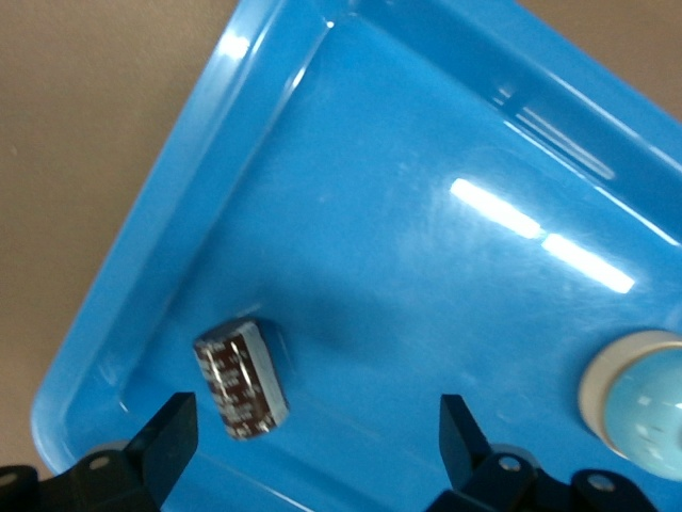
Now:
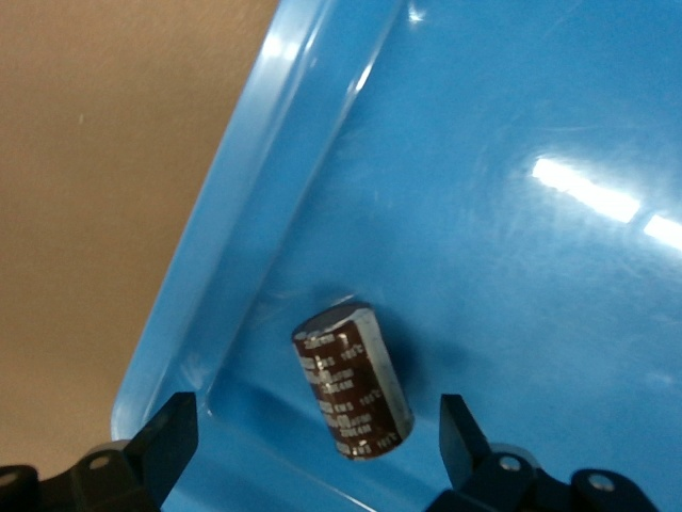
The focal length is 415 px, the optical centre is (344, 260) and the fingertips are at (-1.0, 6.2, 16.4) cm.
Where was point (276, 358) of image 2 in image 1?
[182, 359]
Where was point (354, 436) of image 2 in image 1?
[238, 421]
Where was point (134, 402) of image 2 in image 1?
[55, 397]
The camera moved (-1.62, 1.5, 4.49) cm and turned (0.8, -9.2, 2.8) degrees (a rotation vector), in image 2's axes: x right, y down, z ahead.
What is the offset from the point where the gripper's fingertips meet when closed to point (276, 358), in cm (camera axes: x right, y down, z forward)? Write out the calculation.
Same point in image 1: (182, 359)
Lens distortion: small
Corrected for the turn = (182, 359) rotated by (-0.8, 9.2, -2.8) degrees = (259, 366)
Parallax in x = 259 - 276 = -17 px
Pixels from centre = 259 - 344 = -85 px
Depth = (focal length * move right - pixels from centre * move ahead) / parallax = (415 * (-1.62) - (-85) * 4.49) / (-17) = (-672.3 - (-381.65)) / (-17) = -290.65 / (-17) = 17.1 cm
Right of the camera = (x - centre x) * depth / focal length = (276 - 344) * 17.1 / 415 = -2.8 cm
Down from the camera = (y - centre y) * depth / focal length = (358 - 260) * 17.1 / 415 = 4.0 cm
Offset = (right, down, depth) - fingertips = (-2.8, 4.0, 17.1) - (-1.0, 6.2, 16.4) = (-1.8, -2.2, 0.7) cm
If I closed now, would that point be between the fingertips? no
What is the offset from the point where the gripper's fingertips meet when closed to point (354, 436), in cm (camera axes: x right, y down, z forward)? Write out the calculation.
Same point in image 1: (238, 421)
Lens distortion: small
Corrected for the turn = (238, 421) rotated by (-0.8, 9.2, -2.8) degrees = (314, 427)
Parallax in x = 314 - 354 = -40 px
Pixels from centre = 314 - 344 = -30 px
Depth = (focal length * move right - pixels from centre * move ahead) / parallax = (415 * (-1.62) - (-30) * 4.49) / (-40) = (-672.3 - (-134.7)) / (-40) = -537.6 / (-40) = 13.4 cm
Right of the camera = (x - centre x) * depth / focal length = (354 - 344) * 13.4 / 415 = 0.3 cm
Down from the camera = (y - centre y) * depth / focal length = (436 - 260) * 13.4 / 415 = 5.7 cm
Offset = (right, down, depth) - fingertips = (0.3, 5.7, 13.4) - (-1.0, 6.2, 16.4) = (1.3, -0.5, -3.0) cm
If I closed now, would that point be between the fingertips? maybe
